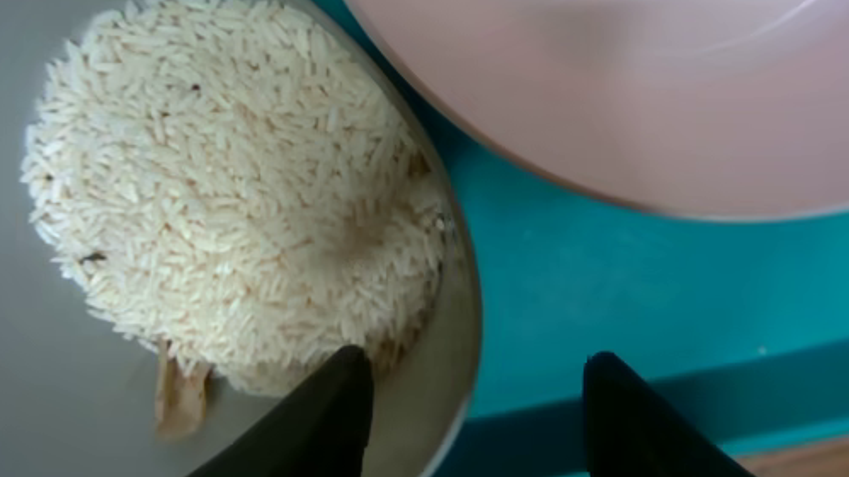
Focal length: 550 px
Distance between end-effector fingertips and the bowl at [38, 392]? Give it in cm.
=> around 10.5 cm
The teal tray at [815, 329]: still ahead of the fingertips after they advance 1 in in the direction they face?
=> yep
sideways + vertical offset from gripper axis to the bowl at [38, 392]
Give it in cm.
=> 10.0 cm to the left / 2.6 cm down
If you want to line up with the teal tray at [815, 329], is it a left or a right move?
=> right
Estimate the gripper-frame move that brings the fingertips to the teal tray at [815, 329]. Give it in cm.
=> 8.9 cm to the right / 2.6 cm down / 4.2 cm forward
